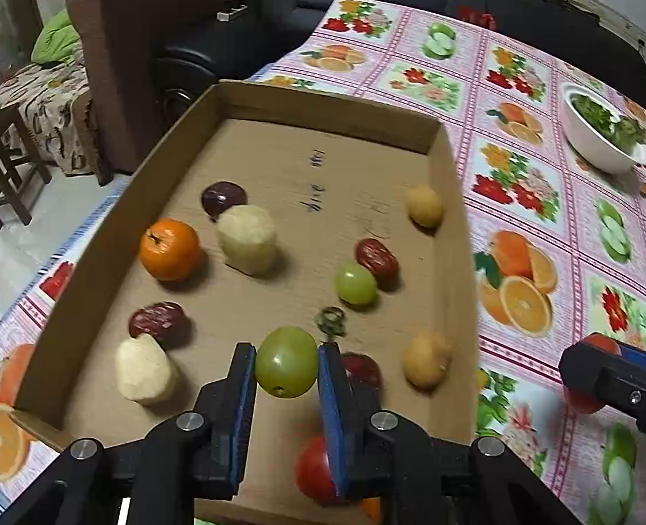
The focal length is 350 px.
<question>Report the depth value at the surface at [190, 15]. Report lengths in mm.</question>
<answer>1101mm</answer>
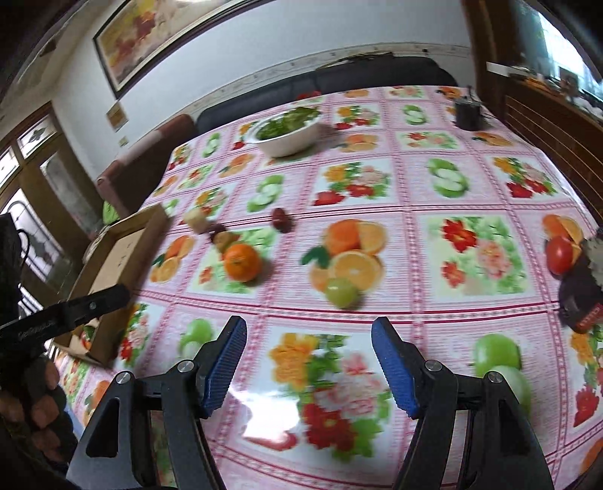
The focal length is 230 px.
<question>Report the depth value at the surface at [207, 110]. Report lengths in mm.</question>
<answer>1405mm</answer>
